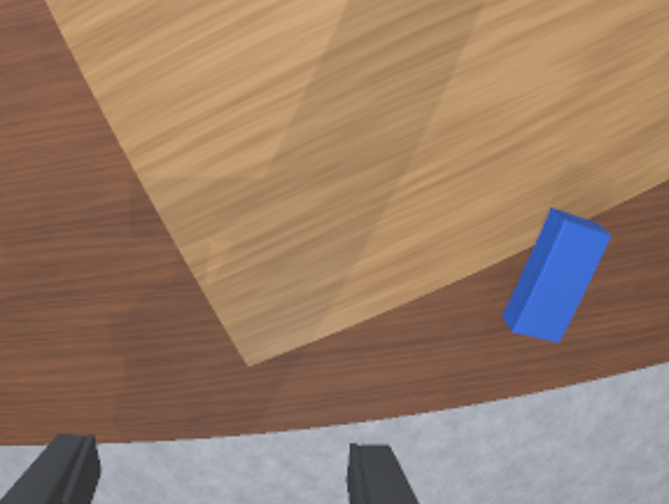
Check: the block located at column 555, row 276 nearer than 76 centimetres to camera? Reply YES or NO.
YES
Q: distance between the surface at column 238, row 311 and the block located at column 555, row 276?
about 21.6 centimetres
Between the surface at column 332, row 29 and the surface at column 490, row 386, which is at greater depth?
the surface at column 490, row 386
How far off is the surface at column 159, row 176 from whoever took this picture?
about 37.3 centimetres
How far into the scene is the surface at column 455, row 166, counting from the camera?
about 38.7 centimetres
Determine whether the surface at column 238, row 311 is located at a distance greater than 70 centimetres from the camera. Reply YES or NO.
NO
